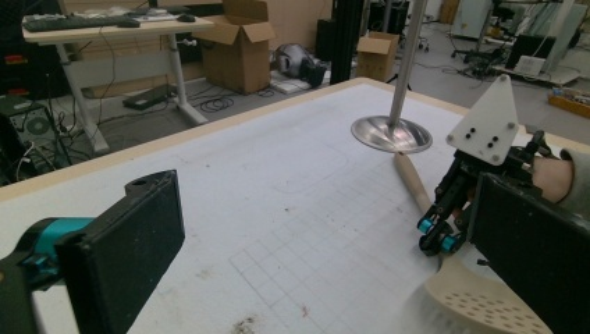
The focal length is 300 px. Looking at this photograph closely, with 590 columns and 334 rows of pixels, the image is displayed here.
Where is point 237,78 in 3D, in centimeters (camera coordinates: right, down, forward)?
(-42.0, -64.7, 223.7)

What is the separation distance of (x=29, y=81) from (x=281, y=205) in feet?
7.428

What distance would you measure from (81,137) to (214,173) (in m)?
1.675

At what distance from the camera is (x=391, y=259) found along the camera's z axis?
0.321 meters

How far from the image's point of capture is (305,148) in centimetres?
51.1

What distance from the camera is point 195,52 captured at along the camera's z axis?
94.51 inches

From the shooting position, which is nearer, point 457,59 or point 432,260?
point 432,260

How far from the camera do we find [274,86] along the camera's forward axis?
2.378 metres

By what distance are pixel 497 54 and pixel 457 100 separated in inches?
51.60

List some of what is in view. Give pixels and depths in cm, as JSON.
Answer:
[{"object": "handle", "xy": [412, 183], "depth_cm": 42.2}]

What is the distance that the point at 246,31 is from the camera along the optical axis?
79.35 inches

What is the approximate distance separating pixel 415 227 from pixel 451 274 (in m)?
0.071

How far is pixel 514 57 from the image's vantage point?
2.829 meters

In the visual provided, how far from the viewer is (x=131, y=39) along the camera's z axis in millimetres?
1903

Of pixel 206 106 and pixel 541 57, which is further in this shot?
pixel 541 57

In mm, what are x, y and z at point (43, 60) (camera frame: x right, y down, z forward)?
(-1515, -638, 1811)

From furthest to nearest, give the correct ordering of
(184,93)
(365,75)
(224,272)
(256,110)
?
1. (365,75)
2. (184,93)
3. (256,110)
4. (224,272)

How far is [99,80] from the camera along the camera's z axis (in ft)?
5.412
